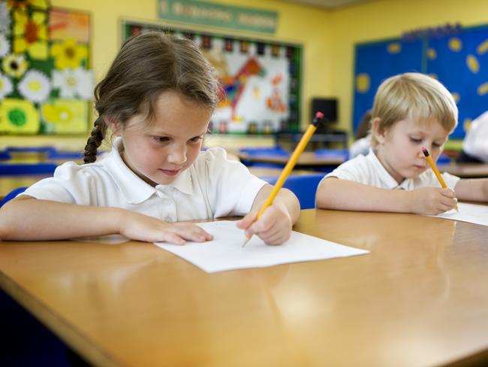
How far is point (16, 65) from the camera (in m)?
5.605
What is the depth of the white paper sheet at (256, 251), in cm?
73.7
